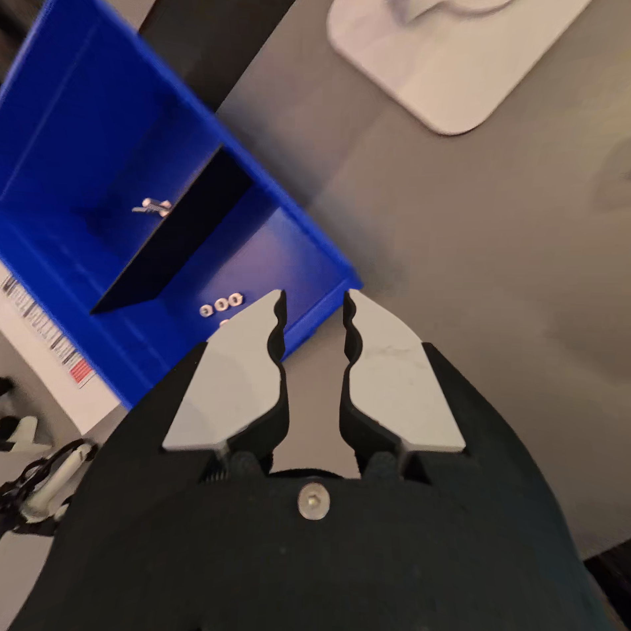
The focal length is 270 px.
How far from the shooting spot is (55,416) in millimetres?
488

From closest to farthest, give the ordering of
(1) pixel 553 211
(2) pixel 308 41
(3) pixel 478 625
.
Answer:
(3) pixel 478 625 → (1) pixel 553 211 → (2) pixel 308 41

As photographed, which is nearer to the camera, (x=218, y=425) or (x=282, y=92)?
(x=218, y=425)

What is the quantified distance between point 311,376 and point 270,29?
34.2 cm

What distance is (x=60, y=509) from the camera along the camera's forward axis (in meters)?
0.45

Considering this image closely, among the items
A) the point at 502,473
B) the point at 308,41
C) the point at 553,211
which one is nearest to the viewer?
the point at 502,473

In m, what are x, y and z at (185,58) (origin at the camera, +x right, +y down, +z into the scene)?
(-0.133, -0.263, 0.274)

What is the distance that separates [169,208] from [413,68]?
27.1 cm

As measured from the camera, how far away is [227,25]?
26.1 cm

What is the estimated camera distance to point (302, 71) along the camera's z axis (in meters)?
0.25

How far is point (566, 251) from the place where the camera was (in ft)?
0.74

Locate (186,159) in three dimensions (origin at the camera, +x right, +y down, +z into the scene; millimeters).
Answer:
(-137, -166, 286)

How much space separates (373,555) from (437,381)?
48 millimetres

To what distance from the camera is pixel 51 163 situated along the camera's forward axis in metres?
0.26

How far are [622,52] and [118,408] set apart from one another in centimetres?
68.0

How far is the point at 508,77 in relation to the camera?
8.53 inches

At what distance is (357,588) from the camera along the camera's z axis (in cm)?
4.0

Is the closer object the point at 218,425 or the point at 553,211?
the point at 218,425

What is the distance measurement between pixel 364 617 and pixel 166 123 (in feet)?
1.27

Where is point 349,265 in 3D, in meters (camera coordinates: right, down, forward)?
(0.022, -0.031, 0.170)

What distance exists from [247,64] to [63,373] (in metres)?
0.45

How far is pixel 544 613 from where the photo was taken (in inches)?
1.48

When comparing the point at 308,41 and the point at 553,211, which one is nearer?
the point at 553,211
